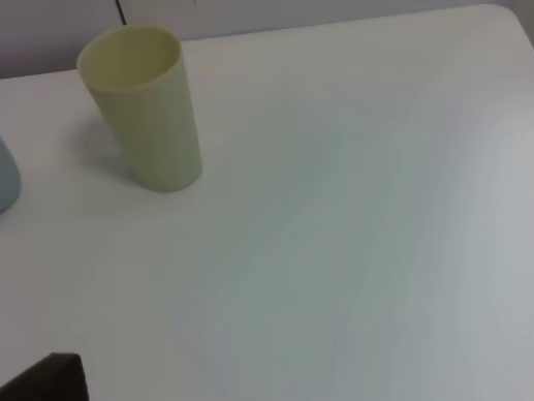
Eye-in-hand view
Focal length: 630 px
Question: check: width of the pale green cup < 2.8 cm? (Y/N)
Answer: N

Question: How far does the pale green cup lie from the point of view of this shot?
Answer: approx. 49.8 cm

